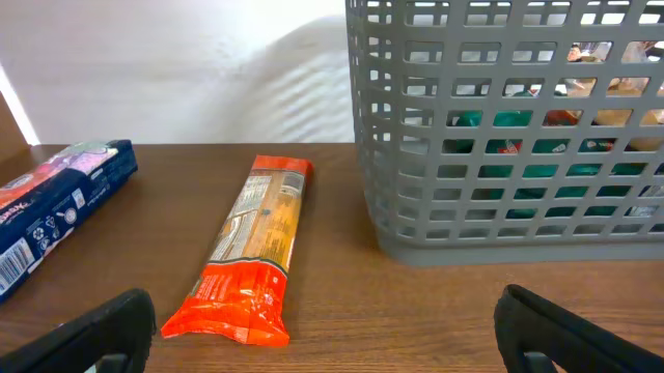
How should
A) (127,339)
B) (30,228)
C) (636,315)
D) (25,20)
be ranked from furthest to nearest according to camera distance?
(25,20) → (30,228) → (636,315) → (127,339)

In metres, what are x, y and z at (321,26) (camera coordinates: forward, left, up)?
(0.527, 0.018, 0.253)

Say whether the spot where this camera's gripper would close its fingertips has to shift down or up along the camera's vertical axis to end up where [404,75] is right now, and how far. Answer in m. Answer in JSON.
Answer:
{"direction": "up", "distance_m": 0.108}

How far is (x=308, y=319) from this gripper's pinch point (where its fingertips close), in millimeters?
213

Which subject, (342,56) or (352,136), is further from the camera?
(352,136)

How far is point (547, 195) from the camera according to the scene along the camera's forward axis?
278mm

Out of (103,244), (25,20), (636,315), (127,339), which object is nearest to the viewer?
(127,339)

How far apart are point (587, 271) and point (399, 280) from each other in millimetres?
193

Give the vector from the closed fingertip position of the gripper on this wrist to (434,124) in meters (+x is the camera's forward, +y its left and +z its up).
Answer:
(0.139, -0.072, 0.078)

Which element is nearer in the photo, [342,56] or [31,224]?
[31,224]

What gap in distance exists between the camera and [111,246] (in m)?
0.373

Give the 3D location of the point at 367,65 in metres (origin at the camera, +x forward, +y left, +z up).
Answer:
(0.240, -0.025, 0.087)

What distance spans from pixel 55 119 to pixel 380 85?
647mm

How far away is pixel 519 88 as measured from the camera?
237 millimetres

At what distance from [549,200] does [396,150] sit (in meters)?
0.140

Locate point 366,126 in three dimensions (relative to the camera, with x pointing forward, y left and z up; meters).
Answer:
(0.277, -0.028, 0.050)

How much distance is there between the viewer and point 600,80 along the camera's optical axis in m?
0.217

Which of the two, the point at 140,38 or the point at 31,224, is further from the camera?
the point at 140,38

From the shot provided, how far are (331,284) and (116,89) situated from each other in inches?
20.42

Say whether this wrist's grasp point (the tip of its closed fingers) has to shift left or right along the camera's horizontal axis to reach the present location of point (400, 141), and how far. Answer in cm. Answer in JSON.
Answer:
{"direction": "right", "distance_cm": 5.3}

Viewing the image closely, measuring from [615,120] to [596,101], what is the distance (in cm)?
3.3

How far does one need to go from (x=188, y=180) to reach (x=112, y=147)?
4.24 inches

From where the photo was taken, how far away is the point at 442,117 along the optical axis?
23.0 centimetres

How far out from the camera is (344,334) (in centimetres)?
27.9

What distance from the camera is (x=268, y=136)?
2.044 feet

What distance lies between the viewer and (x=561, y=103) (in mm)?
226

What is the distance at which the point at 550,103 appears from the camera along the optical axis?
226mm
